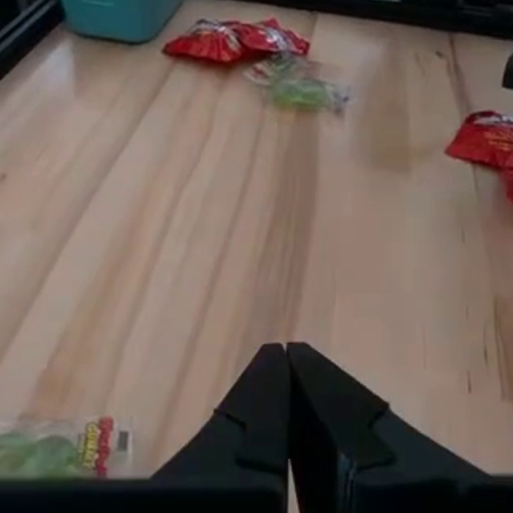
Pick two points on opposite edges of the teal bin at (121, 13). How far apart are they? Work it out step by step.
Actual span ≈ 9.8 cm
Edges: (66, 15), (171, 15)
Span in the image = 171 - 66 = 105 px
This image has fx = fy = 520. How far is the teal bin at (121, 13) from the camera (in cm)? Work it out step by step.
Depth = focal length × actual span / span in the image = 520 × 9.8 / 105 = 48.5 cm
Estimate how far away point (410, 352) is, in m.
0.272
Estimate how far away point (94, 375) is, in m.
0.254
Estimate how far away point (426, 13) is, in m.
0.539
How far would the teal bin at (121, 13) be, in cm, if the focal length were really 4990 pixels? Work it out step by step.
Depth = focal length × actual span / span in the image = 4990 × 9.8 / 105 = 465.7 cm
